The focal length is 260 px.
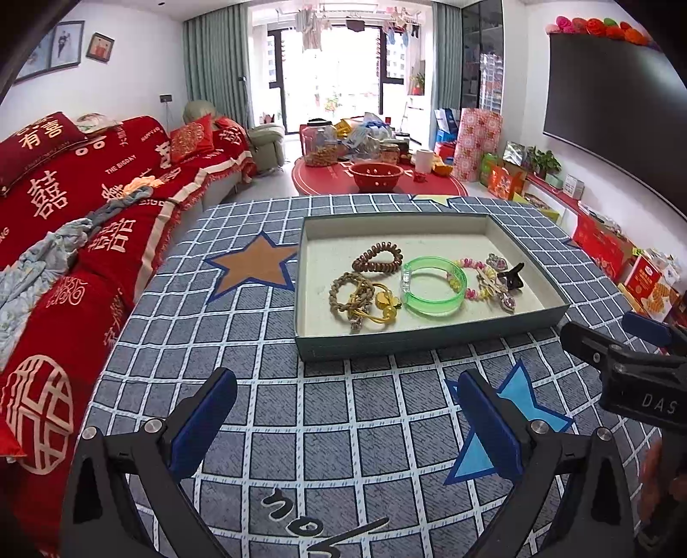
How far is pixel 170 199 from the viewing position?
0.951 meters

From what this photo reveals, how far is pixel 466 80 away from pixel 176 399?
3.733 m

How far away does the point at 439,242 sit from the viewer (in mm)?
359

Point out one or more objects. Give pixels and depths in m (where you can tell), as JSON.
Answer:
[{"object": "pink-and-yellow beaded bracelet", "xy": [472, 278]}, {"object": "translucent green plastic bangle", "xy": [434, 286]}, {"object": "brown spiral hair tie", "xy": [377, 259]}, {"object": "shallow teal cardboard tray", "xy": [429, 338], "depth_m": 0.213}]

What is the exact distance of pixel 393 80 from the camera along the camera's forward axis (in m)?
3.453

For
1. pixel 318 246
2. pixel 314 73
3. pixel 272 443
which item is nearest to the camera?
pixel 272 443

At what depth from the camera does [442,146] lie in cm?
233.2

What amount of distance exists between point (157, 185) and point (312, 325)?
4.505ft

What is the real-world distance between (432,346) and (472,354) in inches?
1.63

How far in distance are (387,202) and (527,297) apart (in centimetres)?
30.6

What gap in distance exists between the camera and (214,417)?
3.16 inches

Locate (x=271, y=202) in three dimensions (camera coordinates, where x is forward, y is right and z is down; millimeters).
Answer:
(486, -148, -181)

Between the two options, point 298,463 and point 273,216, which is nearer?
point 298,463

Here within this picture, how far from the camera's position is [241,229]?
0.408m

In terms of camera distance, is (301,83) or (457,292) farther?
(301,83)

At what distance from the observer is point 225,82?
2.152 meters

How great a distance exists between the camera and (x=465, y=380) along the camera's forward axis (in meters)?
0.097

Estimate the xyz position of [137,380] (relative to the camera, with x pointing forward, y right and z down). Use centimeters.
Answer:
(19.6, -21.2, 8.7)
